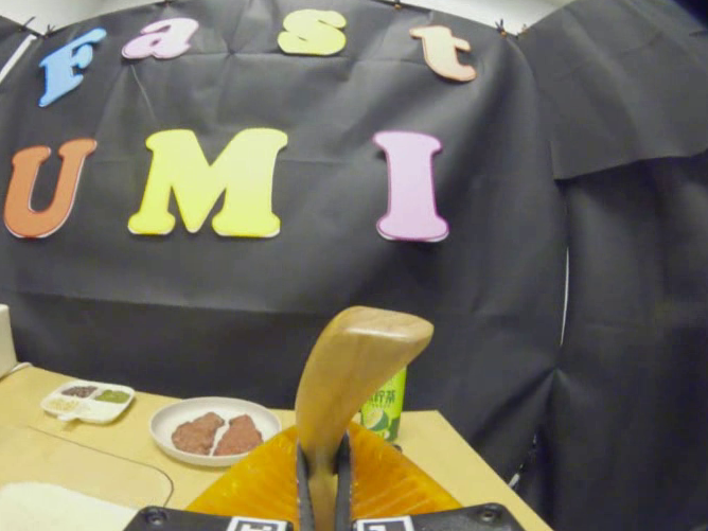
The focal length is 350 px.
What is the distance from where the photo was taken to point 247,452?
36.4cm

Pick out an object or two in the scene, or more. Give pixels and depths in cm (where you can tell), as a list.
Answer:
- upright wooden spoon (354, 369): 9.7 cm
- rice tray (52, 497)
- plate (215, 429): 42.2 cm

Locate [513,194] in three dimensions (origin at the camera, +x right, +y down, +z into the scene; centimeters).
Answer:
(41.0, -21.0, 79.2)

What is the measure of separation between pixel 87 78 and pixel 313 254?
0.93 m

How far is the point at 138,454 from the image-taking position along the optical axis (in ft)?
1.04

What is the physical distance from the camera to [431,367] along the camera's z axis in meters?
0.73

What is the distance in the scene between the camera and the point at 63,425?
0.32 metres

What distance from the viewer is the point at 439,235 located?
2.394 feet

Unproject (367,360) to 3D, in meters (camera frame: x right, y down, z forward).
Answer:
(0.004, 0.032, 0.096)

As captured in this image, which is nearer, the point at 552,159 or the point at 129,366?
the point at 129,366

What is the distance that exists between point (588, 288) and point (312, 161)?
751 mm

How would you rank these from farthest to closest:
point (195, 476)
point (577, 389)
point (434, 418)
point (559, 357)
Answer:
point (559, 357)
point (577, 389)
point (434, 418)
point (195, 476)

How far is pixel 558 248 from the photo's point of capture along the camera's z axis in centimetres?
78.9

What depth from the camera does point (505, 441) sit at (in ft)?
2.43

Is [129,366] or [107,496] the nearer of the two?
[107,496]

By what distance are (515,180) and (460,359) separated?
0.53 m

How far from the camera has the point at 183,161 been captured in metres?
0.68

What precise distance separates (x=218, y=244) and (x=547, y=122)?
0.99 meters
